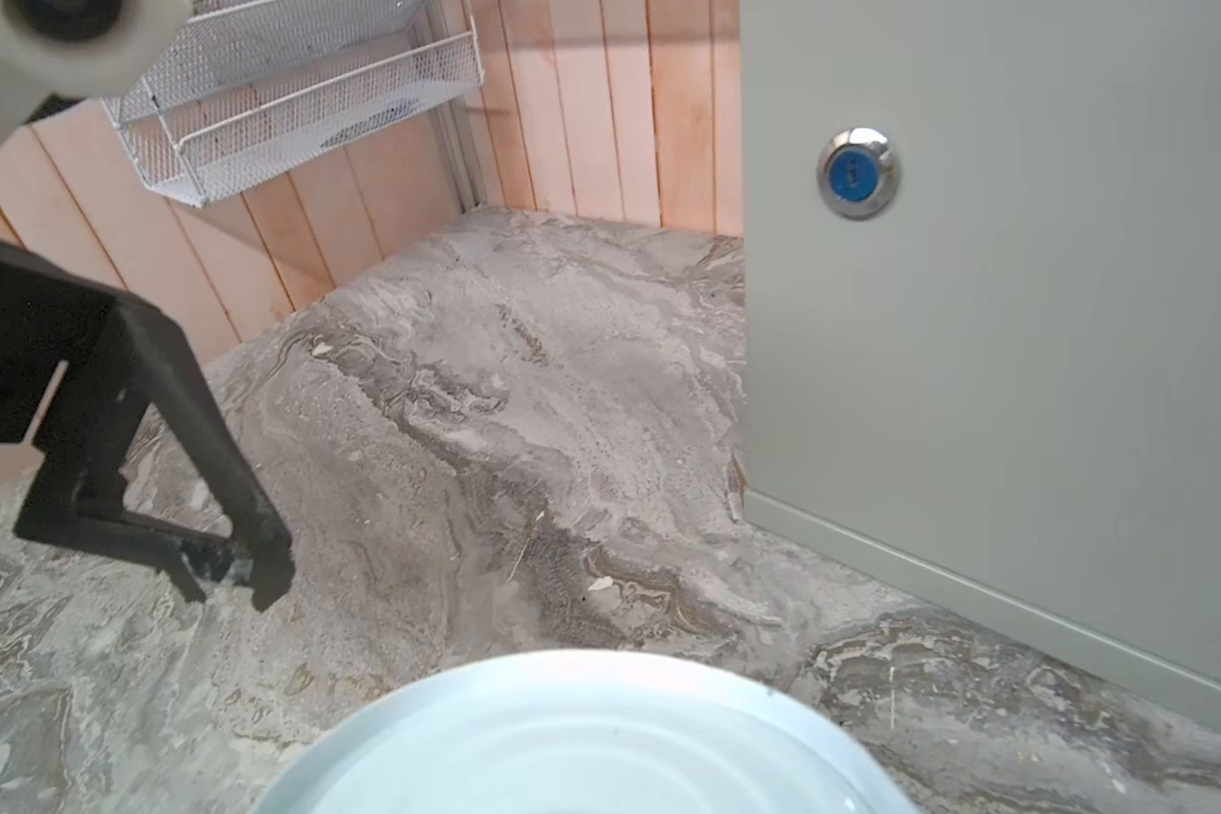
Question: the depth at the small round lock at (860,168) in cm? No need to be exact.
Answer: 20 centimeters

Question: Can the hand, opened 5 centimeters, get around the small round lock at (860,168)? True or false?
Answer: true

